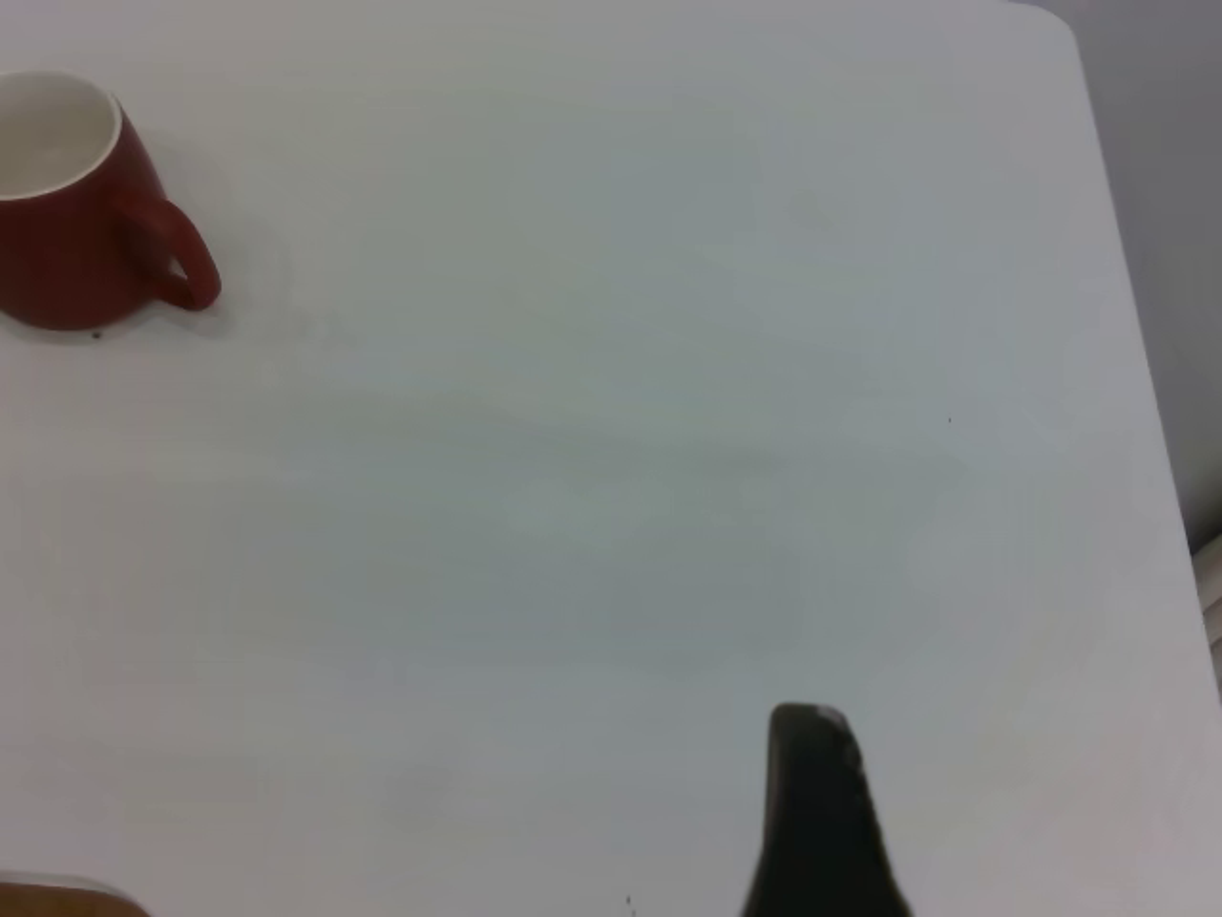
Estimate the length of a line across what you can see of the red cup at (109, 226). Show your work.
Actual size: about 10.2 cm
Endpoints: (109, 94), (109, 321)
Size in the image = 321 - 94 = 227 px
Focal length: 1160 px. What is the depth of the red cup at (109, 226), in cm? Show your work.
Depth = focal length * actual size / size in the image = 1160 * 10.2 / 227 = 52.1 cm
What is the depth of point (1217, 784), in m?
0.479
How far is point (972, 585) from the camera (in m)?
0.517
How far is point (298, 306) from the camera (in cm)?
56.9
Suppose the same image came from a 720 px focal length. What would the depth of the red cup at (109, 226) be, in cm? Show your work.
Depth = focal length * actual size / size in the image = 720 * 10.2 / 227 = 32.4 cm
